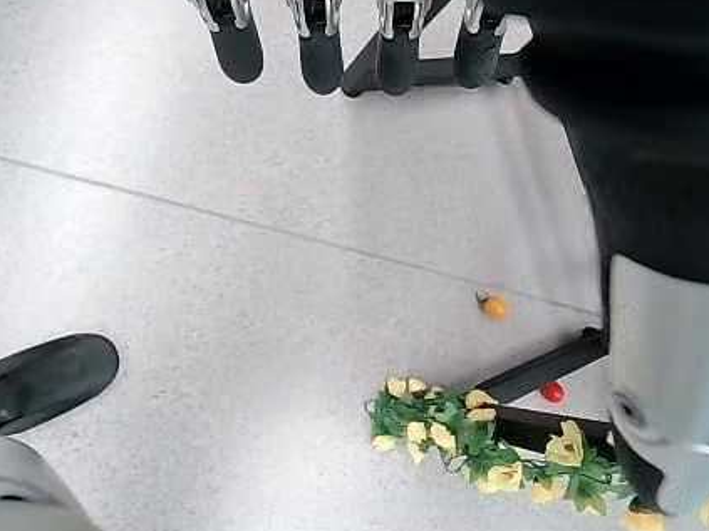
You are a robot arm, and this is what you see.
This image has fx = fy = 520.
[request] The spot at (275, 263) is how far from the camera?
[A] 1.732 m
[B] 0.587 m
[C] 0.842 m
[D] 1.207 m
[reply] [B]
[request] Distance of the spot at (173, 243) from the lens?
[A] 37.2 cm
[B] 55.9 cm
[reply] [B]
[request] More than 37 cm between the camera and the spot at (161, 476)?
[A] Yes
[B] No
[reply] [A]
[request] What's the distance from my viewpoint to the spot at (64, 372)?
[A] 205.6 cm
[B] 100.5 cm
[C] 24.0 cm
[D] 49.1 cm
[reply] [D]
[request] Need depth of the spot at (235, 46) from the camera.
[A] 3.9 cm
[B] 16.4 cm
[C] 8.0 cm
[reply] [B]
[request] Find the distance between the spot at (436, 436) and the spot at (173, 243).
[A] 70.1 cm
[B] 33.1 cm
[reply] [B]
